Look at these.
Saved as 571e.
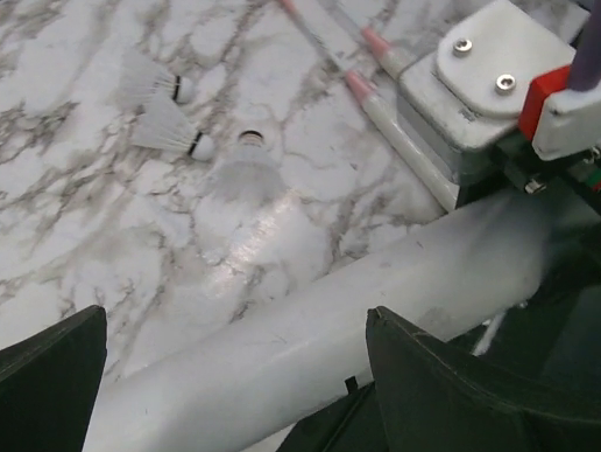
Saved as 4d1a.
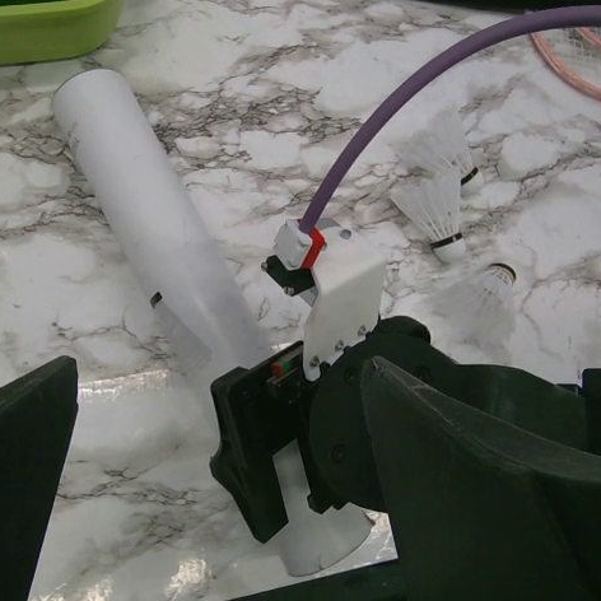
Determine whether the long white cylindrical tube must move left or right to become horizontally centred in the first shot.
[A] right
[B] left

[A]

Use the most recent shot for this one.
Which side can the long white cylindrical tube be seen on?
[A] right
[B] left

[B]

